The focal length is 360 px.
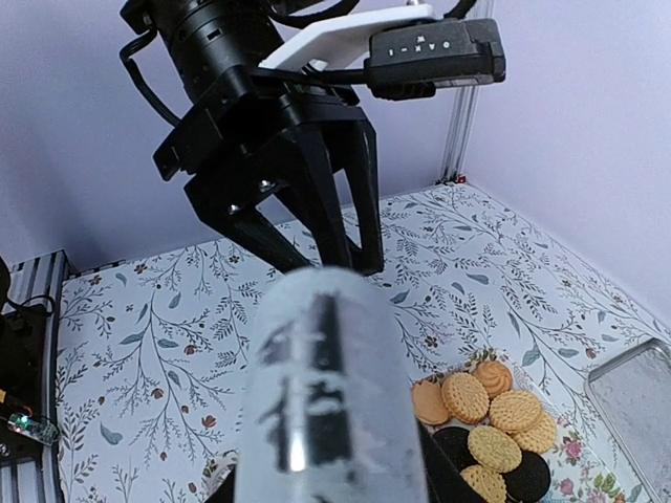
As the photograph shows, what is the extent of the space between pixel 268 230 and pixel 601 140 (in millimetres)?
534

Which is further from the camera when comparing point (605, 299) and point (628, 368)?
point (605, 299)

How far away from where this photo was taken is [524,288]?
0.421m

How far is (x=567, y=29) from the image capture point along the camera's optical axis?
40.8cm

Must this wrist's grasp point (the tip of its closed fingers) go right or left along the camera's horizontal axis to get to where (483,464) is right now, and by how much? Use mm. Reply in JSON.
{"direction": "right", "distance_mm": 105}

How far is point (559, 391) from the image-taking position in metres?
0.295

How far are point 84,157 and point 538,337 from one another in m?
0.600

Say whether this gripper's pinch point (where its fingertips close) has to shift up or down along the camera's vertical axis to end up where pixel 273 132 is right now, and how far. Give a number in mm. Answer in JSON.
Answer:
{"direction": "up", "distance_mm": 98}

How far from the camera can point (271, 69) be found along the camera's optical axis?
0.418 feet

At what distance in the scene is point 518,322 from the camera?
372 mm

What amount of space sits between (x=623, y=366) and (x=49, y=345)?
0.644m

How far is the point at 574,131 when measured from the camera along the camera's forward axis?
0.463 metres

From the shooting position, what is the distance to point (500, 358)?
316mm

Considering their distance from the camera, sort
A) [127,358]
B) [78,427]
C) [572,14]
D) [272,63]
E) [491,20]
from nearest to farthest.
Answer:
[491,20], [272,63], [78,427], [127,358], [572,14]

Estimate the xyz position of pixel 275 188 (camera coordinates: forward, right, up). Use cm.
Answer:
(14.1, -2.5, 2.5)

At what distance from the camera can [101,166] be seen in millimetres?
395

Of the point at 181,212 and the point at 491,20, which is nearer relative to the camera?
the point at 491,20

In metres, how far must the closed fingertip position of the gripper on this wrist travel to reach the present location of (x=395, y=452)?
0.038

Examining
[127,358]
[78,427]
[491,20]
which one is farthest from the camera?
[127,358]

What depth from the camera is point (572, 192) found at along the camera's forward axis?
49.4 cm

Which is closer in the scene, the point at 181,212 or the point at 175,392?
the point at 175,392

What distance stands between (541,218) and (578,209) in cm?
7.8

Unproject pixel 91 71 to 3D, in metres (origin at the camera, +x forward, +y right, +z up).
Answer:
(0.323, -0.294, 0.214)

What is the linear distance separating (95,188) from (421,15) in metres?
0.465

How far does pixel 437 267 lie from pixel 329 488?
418mm

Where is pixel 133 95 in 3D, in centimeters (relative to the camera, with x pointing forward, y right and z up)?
(37.0, -25.4, 19.2)

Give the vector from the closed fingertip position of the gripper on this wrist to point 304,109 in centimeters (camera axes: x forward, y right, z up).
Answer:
(3.8, -1.4, 10.7)
